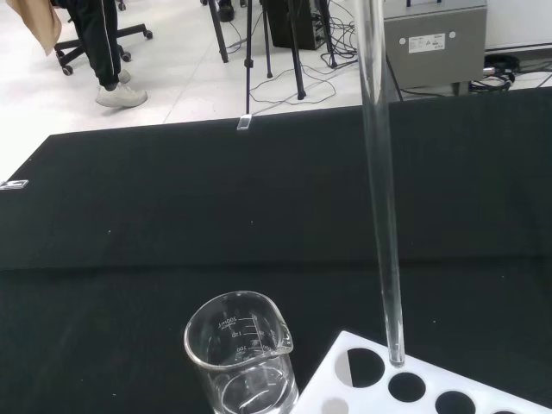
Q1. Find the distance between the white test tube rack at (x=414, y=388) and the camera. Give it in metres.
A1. 0.31

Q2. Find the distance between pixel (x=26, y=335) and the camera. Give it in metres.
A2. 0.52

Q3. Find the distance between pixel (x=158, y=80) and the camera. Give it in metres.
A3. 2.99

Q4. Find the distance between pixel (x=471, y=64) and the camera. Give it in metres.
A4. 2.13

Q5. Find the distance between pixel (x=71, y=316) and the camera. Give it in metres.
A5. 0.53

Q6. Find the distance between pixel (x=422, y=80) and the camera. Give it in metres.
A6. 2.21

